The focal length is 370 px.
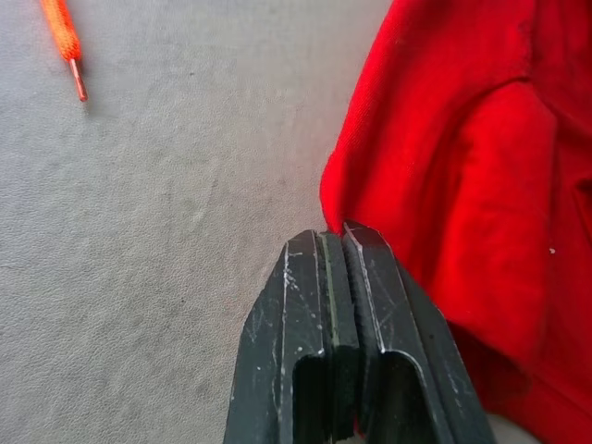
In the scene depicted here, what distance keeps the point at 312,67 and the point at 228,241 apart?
0.082 meters

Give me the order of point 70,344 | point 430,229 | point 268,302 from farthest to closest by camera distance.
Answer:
1. point 430,229
2. point 70,344
3. point 268,302

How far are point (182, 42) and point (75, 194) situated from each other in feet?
0.224

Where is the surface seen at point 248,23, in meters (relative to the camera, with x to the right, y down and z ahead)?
(-0.019, -0.079, 0.147)

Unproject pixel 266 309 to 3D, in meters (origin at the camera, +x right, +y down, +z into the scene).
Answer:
(-0.005, 0.016, 0.063)

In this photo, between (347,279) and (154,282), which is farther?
(154,282)

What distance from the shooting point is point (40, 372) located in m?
0.086

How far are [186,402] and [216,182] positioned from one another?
6.5 centimetres

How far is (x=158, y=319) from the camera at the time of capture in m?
0.099

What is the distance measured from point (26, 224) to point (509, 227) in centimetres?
14.0

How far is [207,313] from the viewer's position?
0.104 meters

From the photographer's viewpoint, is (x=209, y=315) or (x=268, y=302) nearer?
(x=268, y=302)

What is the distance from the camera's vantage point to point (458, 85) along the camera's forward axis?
0.477ft

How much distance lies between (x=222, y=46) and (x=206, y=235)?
76 millimetres

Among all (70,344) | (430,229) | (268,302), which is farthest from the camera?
(430,229)

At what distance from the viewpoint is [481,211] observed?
4.68 inches

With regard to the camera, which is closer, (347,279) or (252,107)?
(347,279)

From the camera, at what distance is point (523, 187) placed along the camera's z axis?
4.80 inches

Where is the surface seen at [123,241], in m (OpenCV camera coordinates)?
(-0.049, 0.006, 0.103)

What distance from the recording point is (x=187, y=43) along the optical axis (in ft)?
0.437

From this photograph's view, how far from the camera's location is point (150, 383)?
0.307 feet

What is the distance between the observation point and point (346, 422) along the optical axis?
62mm

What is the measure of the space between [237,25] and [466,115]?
0.319ft
